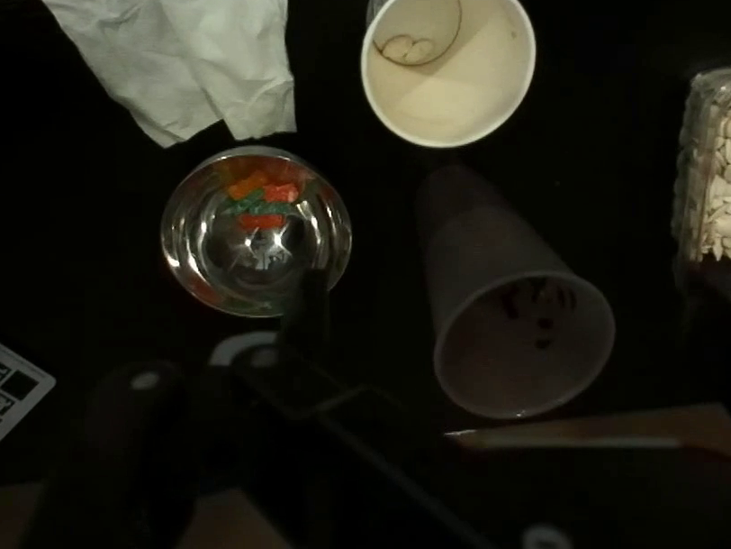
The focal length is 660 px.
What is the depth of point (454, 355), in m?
0.36
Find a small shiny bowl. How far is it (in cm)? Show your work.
Position in the image: (196, 269)
Opposite edges: (174, 275), (333, 188)
Size in pixels = √((333 − 174)² + (275 − 188)²) = 181 px
True size ≈ 11.8 cm
Depth = focal length × true size ÷ size in pixels = 660 × 11.8 ÷ 181 = 43.0 cm
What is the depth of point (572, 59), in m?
0.46
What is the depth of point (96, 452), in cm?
9.1
